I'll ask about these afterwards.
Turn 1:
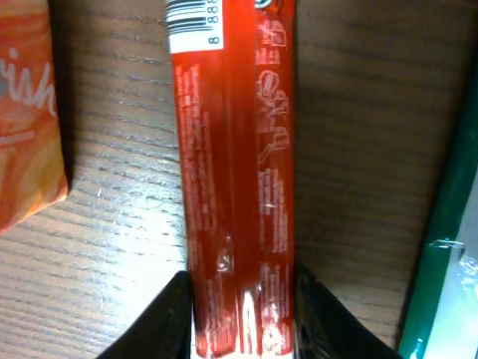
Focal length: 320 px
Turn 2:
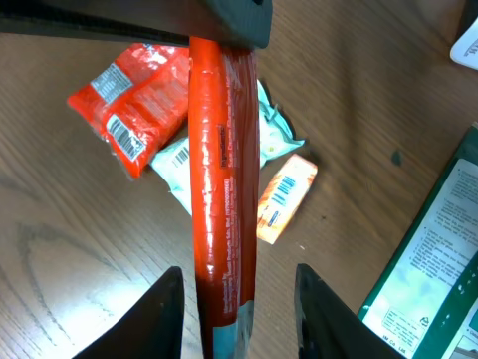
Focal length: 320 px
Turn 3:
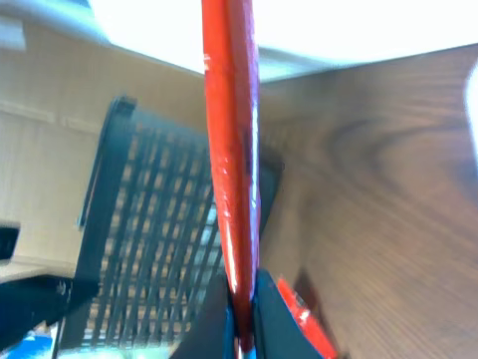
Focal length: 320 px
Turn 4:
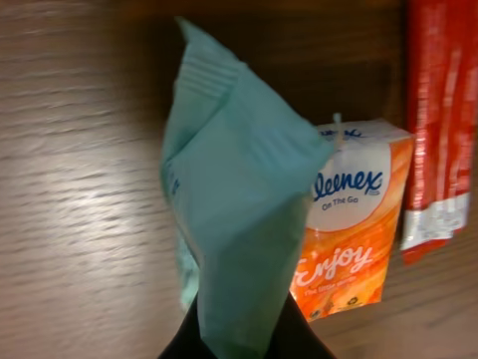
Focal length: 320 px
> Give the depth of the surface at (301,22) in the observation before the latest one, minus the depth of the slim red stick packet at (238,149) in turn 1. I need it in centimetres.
27.1 centimeters.
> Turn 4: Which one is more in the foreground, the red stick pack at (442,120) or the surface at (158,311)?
The red stick pack at (442,120).
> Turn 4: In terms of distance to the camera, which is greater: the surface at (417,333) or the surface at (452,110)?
The surface at (417,333).
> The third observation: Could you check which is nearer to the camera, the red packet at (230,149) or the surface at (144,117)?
The red packet at (230,149).
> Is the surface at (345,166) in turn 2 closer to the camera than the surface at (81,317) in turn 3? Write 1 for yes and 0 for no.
1
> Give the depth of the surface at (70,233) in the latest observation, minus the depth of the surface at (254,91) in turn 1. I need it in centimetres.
4.4 centimeters.
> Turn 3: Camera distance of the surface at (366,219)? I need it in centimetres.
32.9 centimeters.
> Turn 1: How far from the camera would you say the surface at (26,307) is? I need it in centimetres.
10.8 centimeters.
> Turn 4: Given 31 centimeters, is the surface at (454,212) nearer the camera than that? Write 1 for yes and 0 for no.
1
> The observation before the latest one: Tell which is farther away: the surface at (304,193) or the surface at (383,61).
The surface at (304,193).
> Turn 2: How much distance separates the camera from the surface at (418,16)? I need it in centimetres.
35.0 centimeters.
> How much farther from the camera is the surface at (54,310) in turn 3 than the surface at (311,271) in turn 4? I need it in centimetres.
22.2 centimeters.
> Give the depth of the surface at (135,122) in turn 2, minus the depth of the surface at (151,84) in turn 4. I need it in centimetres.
19.4 centimeters.
